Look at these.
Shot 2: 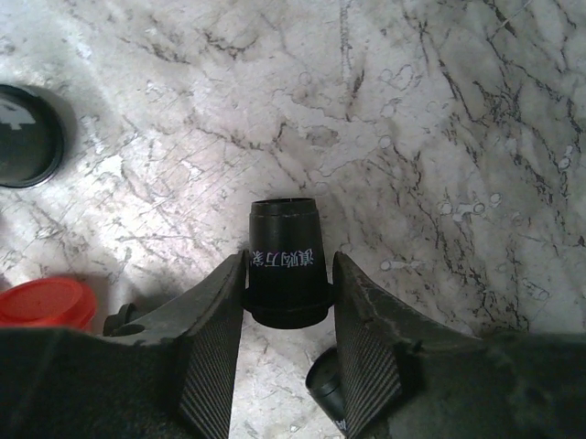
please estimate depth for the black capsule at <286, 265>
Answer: about 4.8 inches
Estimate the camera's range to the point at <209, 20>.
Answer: about 4.9 inches
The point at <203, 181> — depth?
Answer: about 5.6 inches
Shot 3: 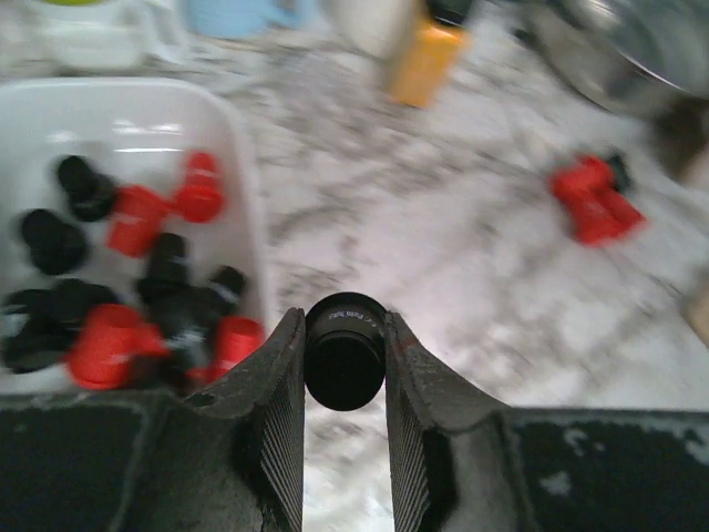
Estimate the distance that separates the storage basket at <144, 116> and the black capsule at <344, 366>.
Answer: about 10.0 inches
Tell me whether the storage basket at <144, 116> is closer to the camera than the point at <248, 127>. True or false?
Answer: true
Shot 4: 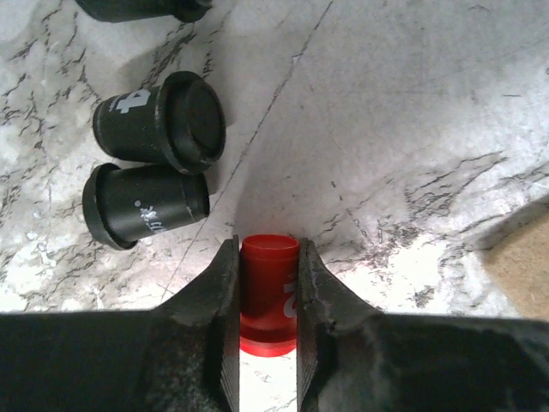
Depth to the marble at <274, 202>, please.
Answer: about 5.9 inches
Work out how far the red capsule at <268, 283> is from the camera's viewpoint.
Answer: about 5.1 inches
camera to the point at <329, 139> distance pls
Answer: about 5.4 inches
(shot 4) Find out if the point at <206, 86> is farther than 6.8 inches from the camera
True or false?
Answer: false
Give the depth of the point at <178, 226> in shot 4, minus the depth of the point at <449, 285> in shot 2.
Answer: -1.3 inches
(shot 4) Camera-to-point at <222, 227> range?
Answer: about 6.2 inches
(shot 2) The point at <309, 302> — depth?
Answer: about 4.9 inches
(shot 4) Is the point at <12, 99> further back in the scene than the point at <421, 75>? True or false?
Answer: true
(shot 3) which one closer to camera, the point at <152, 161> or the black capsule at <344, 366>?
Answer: the black capsule at <344, 366>
